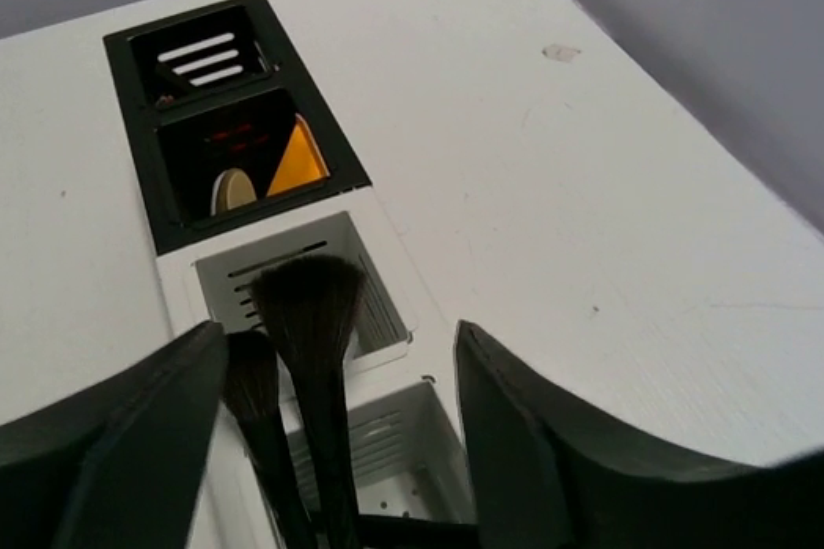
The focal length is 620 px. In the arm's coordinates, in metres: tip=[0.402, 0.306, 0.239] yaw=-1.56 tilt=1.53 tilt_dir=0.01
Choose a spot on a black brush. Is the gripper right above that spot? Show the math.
Black brush: pixel (307, 299)
Where the gripper would land: (362, 476)
Gap right in the image: about -0.015 m
Gap up in the image: about 0.035 m
Image right, in the arm's axes = (cos(yaw), sin(yaw)) = (cos(-1.56), sin(-1.56)) = (0.011, -1.000)
Image up, in the arm's axes = (-sin(yaw), cos(yaw)) = (1.000, 0.011)
Move = gap right * image right + gap up * image up = -0.015 * (0.011, -1.000) + 0.035 * (1.000, 0.011) = (0.035, 0.015) m
Target = tip + move = (0.402, 0.306) + (0.035, 0.015) = (0.437, 0.321) m
Length of the move = sqrt(0.035^2 + 0.015^2) = 0.038 m
Lined up (within 0.02 m)? 0.038 >= 0.02, so no
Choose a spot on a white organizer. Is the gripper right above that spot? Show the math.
White organizer: pixel (408, 460)
Where the gripper would land: (362, 476)
Gap right in the image: about 0.018 m
Gap up in the image: about 0.034 m
Image right, in the arm's axes = (cos(yaw), sin(yaw)) = (cos(-1.56), sin(-1.56)) = (0.011, -1.000)
Image up, in the arm's axes = (-sin(yaw), cos(yaw)) = (1.000, 0.011)
Move = gap right * image right + gap up * image up = 0.018 * (0.011, -1.000) + 0.034 * (1.000, 0.011) = (0.034, -0.018) m
Target = tip + move = (0.402, 0.306) + (0.034, -0.018) = (0.436, 0.288) m
Length of the move = sqrt(0.034^2 + (-0.018)^2) = 0.038 m
Lined up (within 0.02 m)? 0.038 >= 0.02, so no
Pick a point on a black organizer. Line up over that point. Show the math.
Black organizer: pixel (198, 70)
Where the gripper would land: (362, 476)
Gap right in the image: about -0.115 m
Gap up in the image: about 0.281 m
Image right, in the arm's axes = (cos(yaw), sin(yaw)) = (cos(-1.56), sin(-1.56)) = (0.011, -1.000)
Image up, in the arm's axes = (-sin(yaw), cos(yaw)) = (1.000, 0.011)
Move = gap right * image right + gap up * image up = -0.115 * (0.011, -1.000) + 0.281 * (1.000, 0.011) = (0.280, 0.118) m
Target = tip + move = (0.402, 0.306) + (0.280, 0.118) = (0.682, 0.424) m
Length of the move = sqrt(0.280^2 + 0.118^2) = 0.304 m
Lined up before the move (within 0.02 m)? 0.304 >= 0.02, so no
